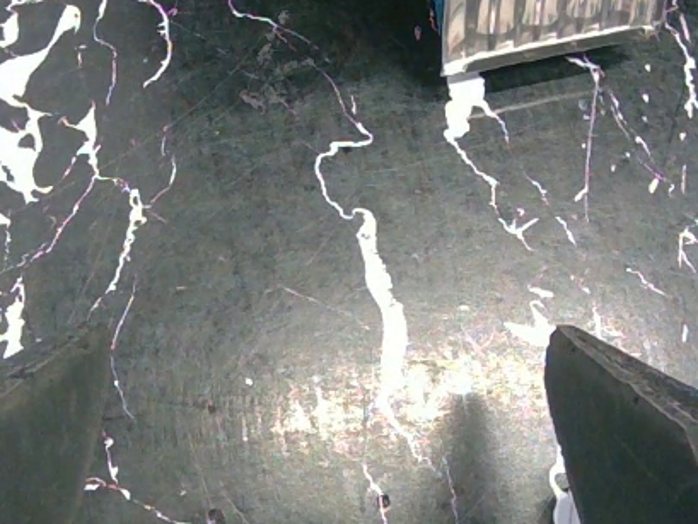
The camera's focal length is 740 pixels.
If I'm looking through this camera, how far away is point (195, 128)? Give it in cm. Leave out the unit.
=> 19.5
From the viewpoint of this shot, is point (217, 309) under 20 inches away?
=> Yes
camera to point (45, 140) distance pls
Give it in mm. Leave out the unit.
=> 189
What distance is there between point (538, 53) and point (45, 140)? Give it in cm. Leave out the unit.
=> 13.2
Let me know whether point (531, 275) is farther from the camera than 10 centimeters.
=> Yes
